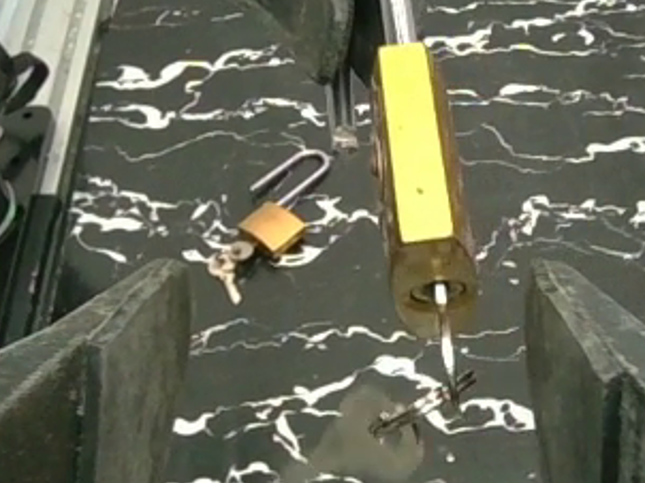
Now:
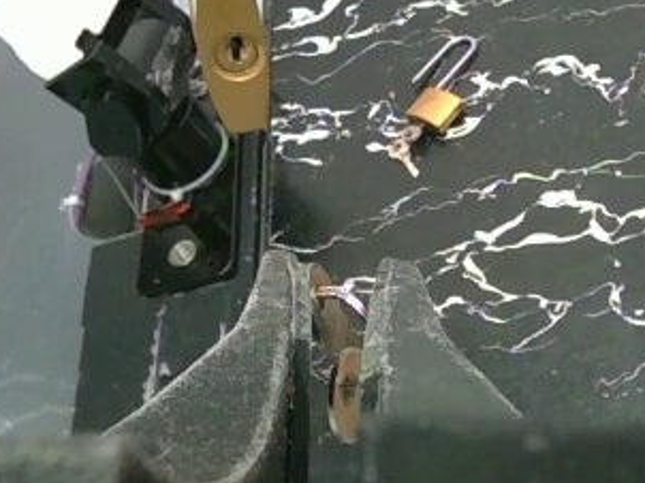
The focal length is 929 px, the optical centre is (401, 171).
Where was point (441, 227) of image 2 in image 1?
[256, 372]
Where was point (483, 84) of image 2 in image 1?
[330, 211]
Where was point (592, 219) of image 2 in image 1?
[429, 398]
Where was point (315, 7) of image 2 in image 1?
[151, 71]
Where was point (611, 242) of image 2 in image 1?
[447, 431]
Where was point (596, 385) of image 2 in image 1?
out of view
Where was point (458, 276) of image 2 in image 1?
[266, 438]
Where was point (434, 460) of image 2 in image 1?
on the gripper
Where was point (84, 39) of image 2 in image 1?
out of view
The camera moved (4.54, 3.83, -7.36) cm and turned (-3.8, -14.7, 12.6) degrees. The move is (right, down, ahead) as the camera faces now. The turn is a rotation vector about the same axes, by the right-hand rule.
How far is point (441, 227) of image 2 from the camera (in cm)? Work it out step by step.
Match in image 1: (256, 372)
Lens distortion: small
Corrected for the turn = (256, 372) rotated by (3.8, 14.7, -12.6) degrees = (534, 309)
Shift in x = 534 - 441 = 93 px
Pixels from centre = 534 - 401 = 133 px
Depth = (focal length * move right - pixels from centre * move ahead) / shift = (929 * 4.54 - 133 * (-7.36)) / 93 = (4217.66 - (-978.88)) / 93 = 5196.54 / 93 = 55.9 cm
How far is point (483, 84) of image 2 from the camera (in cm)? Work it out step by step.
Match in image 1: (330, 211)
Lens distortion: small
Corrected for the turn = (330, 211) rotated by (3.8, 14.7, -12.6) degrees = (572, 138)
Shift in x = 572 - 483 = 89 px
Pixels from centre = 572 - 401 = 171 px
Depth = (focal length * move right - pixels from centre * move ahead) / shift = (929 * 4.54 - 171 * (-7.36)) / 89 = (4217.66 - (-1258.56)) / 89 = 5476.22 / 89 = 61.5 cm
